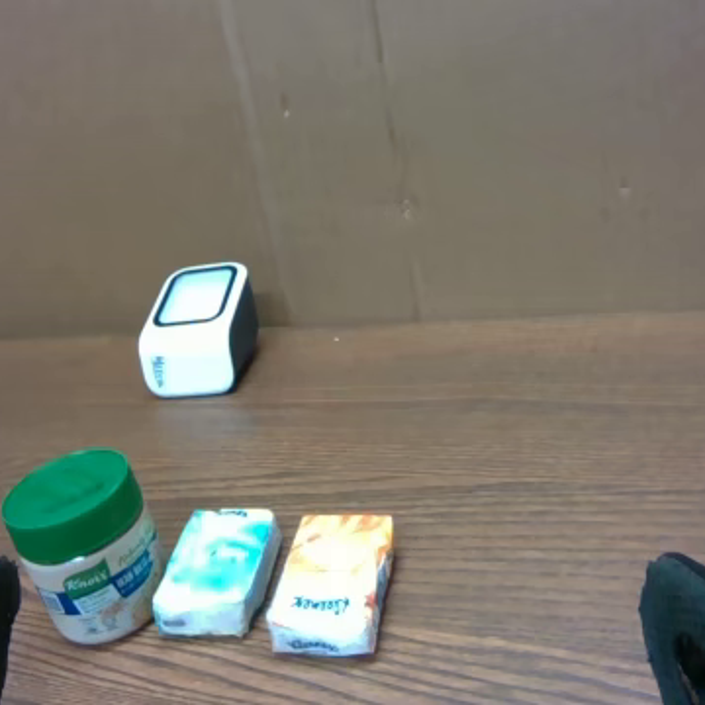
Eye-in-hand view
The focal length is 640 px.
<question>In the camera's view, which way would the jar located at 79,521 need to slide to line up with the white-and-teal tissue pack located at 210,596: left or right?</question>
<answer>right</answer>
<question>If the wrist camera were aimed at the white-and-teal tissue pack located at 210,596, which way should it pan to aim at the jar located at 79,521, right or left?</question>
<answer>left</answer>
